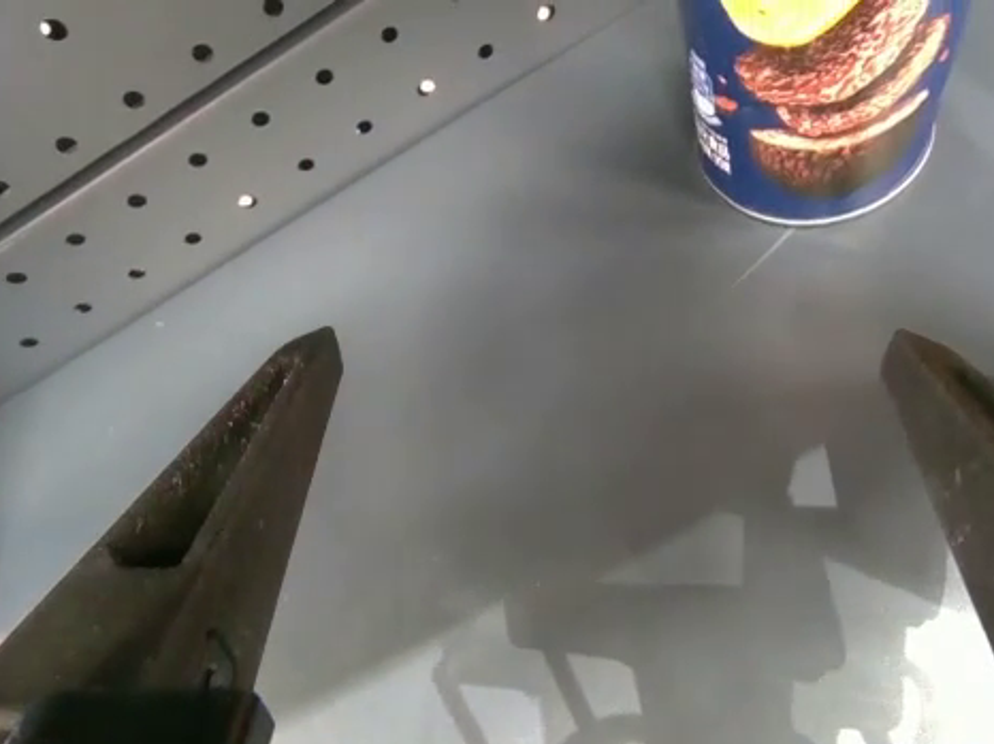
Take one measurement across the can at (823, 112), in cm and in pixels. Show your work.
True size ≈ 5.9 cm
Edges: (694, 112), (935, 112)
Apparent size = 935 - 694 = 241 px
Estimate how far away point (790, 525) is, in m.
0.179
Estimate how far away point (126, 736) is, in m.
0.062
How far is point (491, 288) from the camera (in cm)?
22.6
